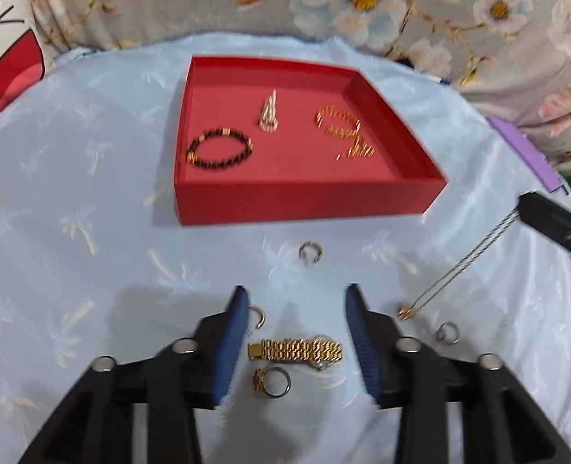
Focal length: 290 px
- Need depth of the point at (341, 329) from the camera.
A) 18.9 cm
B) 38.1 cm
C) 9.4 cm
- A)
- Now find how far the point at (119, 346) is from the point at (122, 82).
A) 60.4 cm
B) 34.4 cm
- B)
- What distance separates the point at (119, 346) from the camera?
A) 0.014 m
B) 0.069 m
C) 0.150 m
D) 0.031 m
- C)
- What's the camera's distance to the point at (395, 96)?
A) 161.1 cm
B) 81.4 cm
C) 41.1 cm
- C)
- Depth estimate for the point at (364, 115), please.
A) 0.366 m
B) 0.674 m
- A)
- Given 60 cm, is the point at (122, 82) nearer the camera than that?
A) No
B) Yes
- B)
